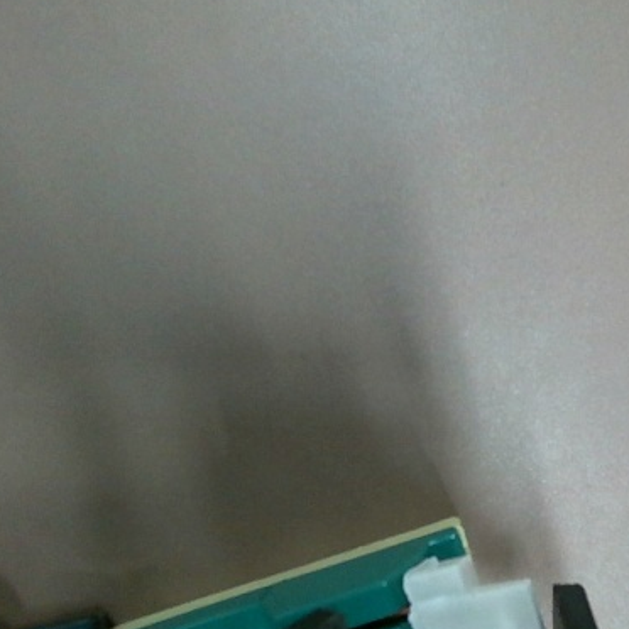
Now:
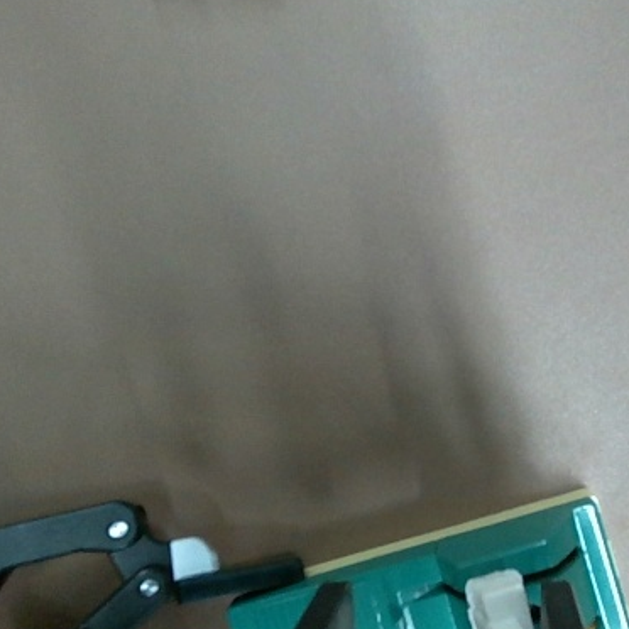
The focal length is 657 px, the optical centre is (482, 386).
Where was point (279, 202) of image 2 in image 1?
[87, 185]
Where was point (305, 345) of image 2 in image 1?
[117, 355]
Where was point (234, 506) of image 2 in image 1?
[24, 552]
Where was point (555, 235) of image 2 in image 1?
[416, 227]
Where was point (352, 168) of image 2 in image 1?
[177, 147]
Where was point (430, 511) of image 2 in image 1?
[270, 551]
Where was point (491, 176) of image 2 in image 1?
[341, 160]
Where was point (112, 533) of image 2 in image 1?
out of view
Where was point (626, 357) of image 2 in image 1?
[499, 366]
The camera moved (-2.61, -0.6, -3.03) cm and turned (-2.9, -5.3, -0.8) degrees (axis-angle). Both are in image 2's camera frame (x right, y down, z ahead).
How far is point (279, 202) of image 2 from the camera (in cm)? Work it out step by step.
Same point in image 1: (87, 185)
Lens distortion: small
With the camera's turn undone = (87, 185) rotated by (2.9, 5.3, 0.8) degrees = (163, 154)
Disparity in x = 163 - 279 = -116 px
Pixels from centre = 163 - 482 = -319 px
Depth = (focal length * move right - pixels from centre * move ahead) / disparity = (657 * (-2.61) - (-319) * (-3.03)) / (-116) = (-1714.77 - 966.57) / (-116) = -2681.34 / (-116) = 23.1 cm
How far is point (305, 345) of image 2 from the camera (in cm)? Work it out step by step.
Same point in image 1: (117, 355)
Lens distortion: small
With the camera's turn undone = (117, 355) rotated by (2.9, 5.3, 0.8) degrees = (192, 319)
Disparity in x = 192 - 305 = -113 px
Pixels from centre = 192 - 482 = -290 px
Depth = (focal length * move right - pixels from centre * move ahead) / disparity = (657 * (-2.61) - (-290) * (-3.03)) / (-113) = (-1714.77 - 878.7) / (-113) = -2593.47 / (-113) = 23.0 cm
